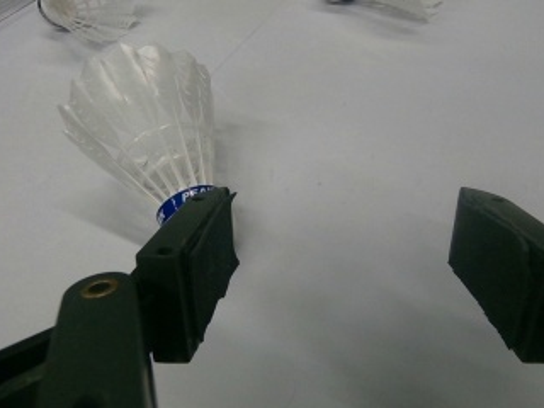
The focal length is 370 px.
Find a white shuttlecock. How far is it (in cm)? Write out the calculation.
Pixel: (138, 119)
Opposite edges: (91, 60), (212, 172)
Size in the image = sqrt((212 - 91)**2 + (172 - 60)**2) = 165 px
Physical size ~ 5.7 cm
Depth = focal length * physical size / size in the image = 370 * 5.7 / 165 = 12.8 cm
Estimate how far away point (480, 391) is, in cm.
10.3
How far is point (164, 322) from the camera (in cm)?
6.8
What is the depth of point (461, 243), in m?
0.092
